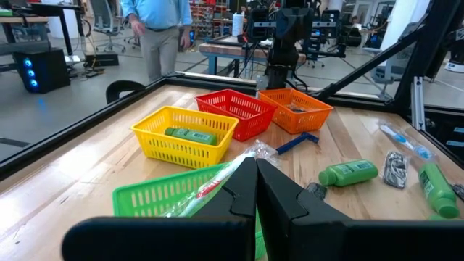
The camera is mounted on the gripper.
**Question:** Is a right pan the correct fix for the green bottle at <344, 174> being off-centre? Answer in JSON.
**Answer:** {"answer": "yes"}

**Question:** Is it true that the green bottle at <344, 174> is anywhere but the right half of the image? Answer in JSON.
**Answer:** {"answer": "no"}

